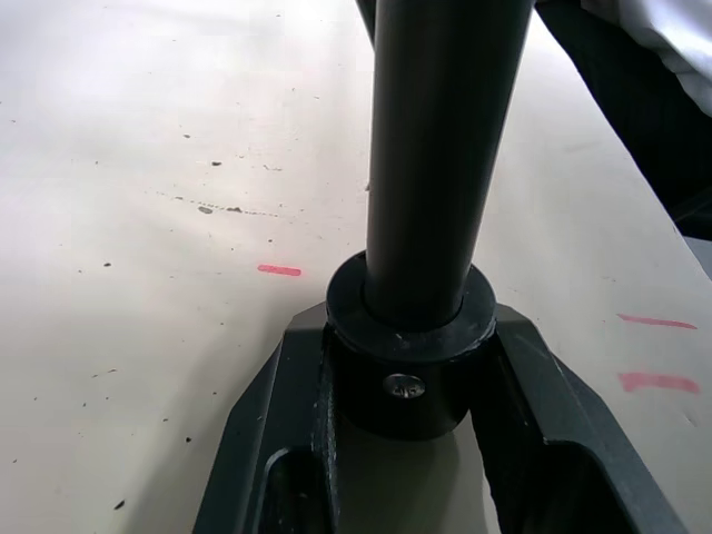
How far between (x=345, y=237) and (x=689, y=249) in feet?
0.39

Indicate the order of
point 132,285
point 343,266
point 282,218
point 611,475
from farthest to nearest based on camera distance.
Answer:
point 282,218 > point 132,285 > point 343,266 > point 611,475

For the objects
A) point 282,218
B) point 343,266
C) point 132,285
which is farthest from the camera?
point 282,218

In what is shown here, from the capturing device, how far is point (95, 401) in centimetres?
8.9

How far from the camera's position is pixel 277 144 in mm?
158

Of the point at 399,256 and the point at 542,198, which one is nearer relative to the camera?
the point at 399,256

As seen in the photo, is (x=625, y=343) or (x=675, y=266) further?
(x=675, y=266)

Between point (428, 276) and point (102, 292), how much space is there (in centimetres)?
8.5

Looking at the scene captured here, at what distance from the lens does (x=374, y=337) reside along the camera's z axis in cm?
6.9

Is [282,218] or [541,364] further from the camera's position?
[282,218]

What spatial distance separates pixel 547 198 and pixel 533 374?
11.0 centimetres

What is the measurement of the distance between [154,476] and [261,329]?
0.04 m

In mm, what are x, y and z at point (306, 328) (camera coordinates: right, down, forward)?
(-8, 10, 75)

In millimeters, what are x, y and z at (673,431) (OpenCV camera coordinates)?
(74, 37, 98)

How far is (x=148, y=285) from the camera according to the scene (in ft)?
0.36

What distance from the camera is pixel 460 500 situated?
0.08 metres

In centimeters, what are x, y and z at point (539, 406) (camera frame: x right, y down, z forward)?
(2.6, 1.9, 6.1)

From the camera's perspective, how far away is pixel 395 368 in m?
0.07

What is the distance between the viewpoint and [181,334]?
0.10m

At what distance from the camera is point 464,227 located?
0.200ft

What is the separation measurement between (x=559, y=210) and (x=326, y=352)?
0.12m

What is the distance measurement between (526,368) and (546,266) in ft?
0.24

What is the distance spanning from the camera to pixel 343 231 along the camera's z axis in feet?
0.43
